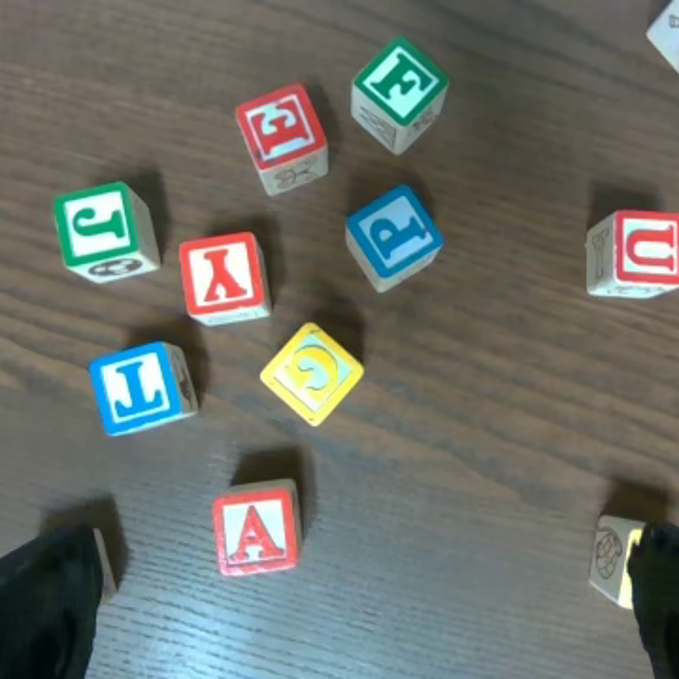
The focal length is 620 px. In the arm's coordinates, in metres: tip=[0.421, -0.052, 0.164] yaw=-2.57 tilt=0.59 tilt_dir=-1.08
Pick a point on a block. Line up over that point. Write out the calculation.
Block: at (400, 85)
Spot straight below the gripper: (336, 469)
Error right in the image ≈ 0.024 m
Error up in the image ≈ 0.157 m
Image right, in the arm's axes = (cos(yaw), sin(yaw)) = (cos(-2.57), sin(-2.57)) = (-0.841, -0.541)
Image up, in the arm's axes = (-sin(yaw), cos(yaw)) = (0.541, -0.841)
Move = error right × image right + error up × image up = 0.024 × (-0.841, -0.541) + 0.157 × (0.541, -0.841) = (0.065, -0.145) m
Target = tip + move = (0.421, -0.052) + (0.065, -0.145) = (0.486, -0.197) m
Length of the move = √(0.065² + (-0.145)²) = 0.159 m
Lined up already (within 0.02 m)? 0.159 ≥ 0.02, so no
